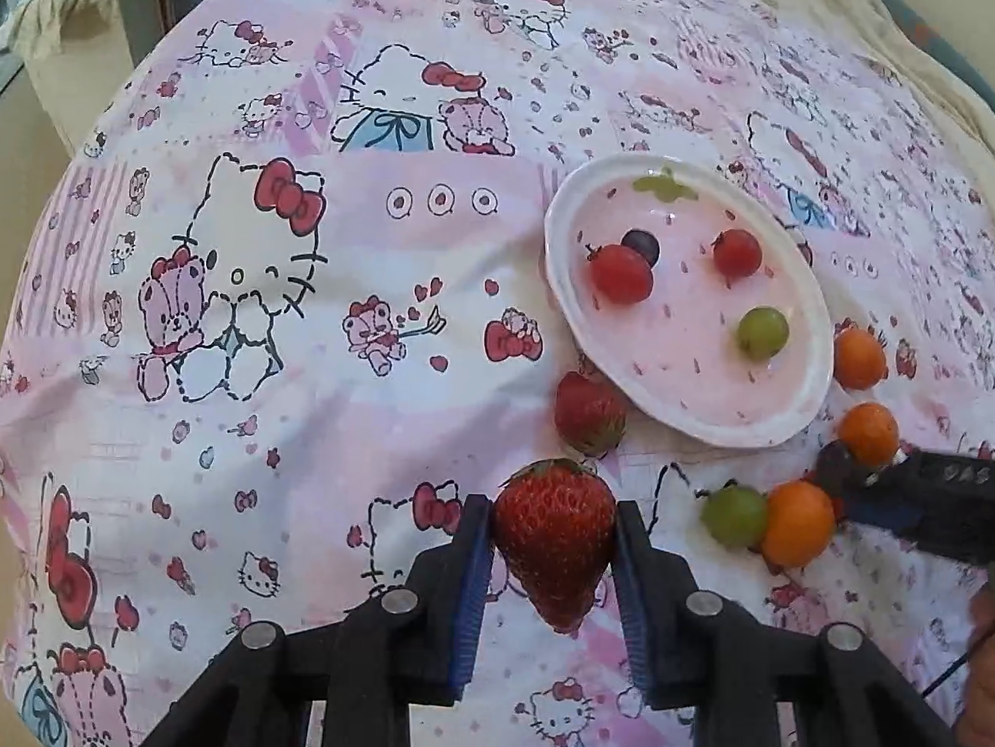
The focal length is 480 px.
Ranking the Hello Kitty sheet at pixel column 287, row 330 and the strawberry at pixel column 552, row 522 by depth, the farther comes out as the Hello Kitty sheet.
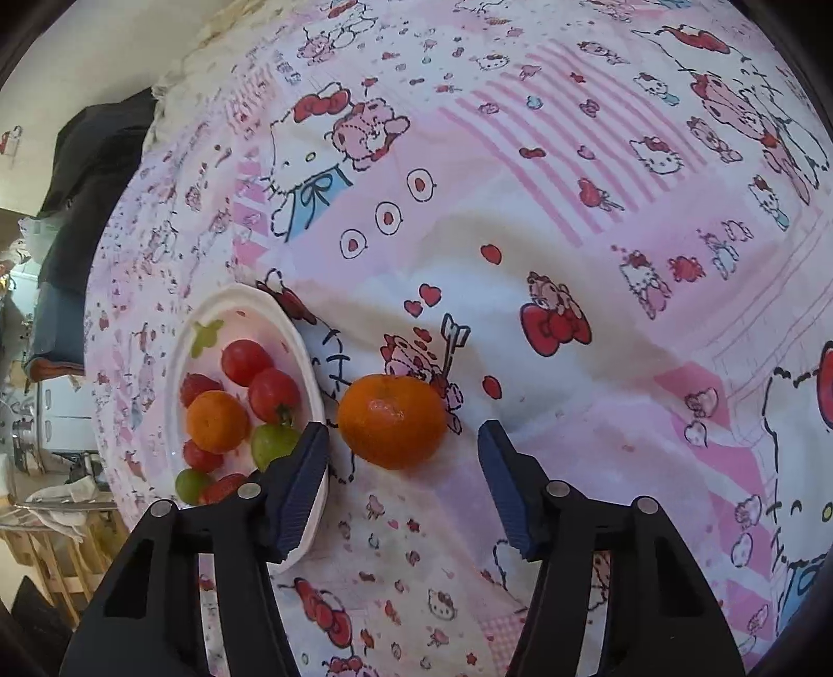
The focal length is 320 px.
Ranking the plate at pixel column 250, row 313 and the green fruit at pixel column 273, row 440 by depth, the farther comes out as the plate.
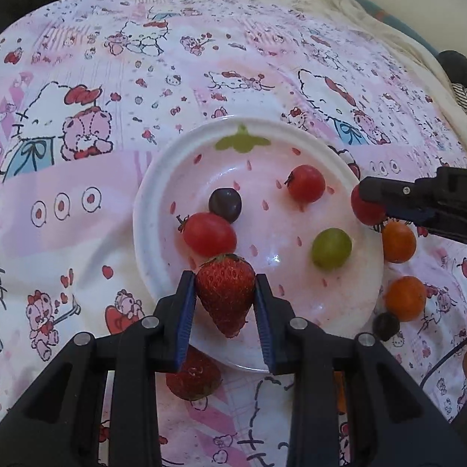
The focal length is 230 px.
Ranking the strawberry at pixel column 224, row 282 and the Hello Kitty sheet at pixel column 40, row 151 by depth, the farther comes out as the Hello Kitty sheet.
